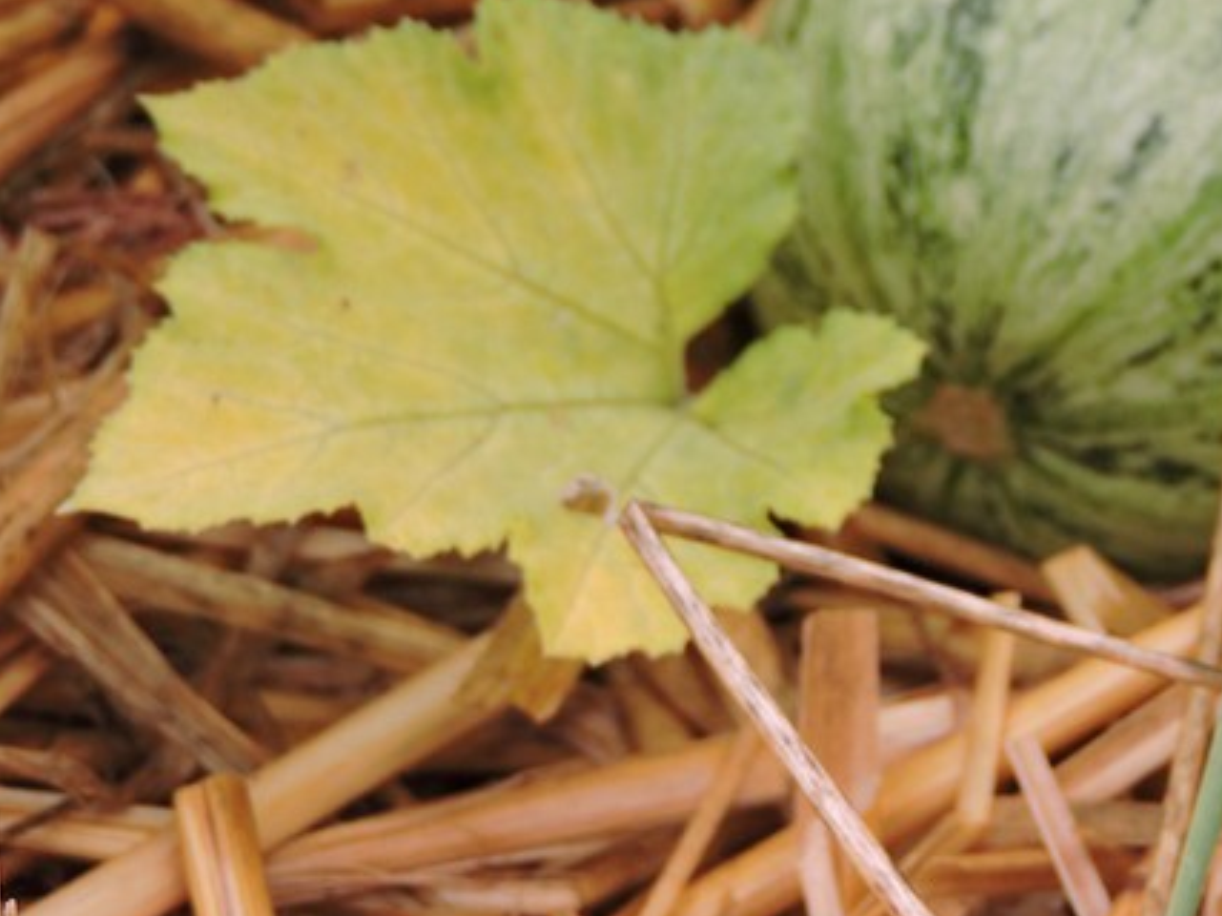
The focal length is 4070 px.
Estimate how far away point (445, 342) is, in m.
0.68
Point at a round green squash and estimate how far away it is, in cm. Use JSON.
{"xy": [1143, 130], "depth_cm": 70.5}
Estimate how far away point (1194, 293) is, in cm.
70.7
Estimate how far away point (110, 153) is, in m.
0.79
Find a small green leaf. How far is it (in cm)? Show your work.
Position in the image: (502, 310)
Opposite edges: (164, 287), (920, 350)
Span in pixels = √((920 − 164)² + (350 − 287)²) = 759 px
True span ≈ 12.7 cm
Distance = focal length × true span ÷ span in pixels = 4070 × 12.7 ÷ 759 = 68.1 cm
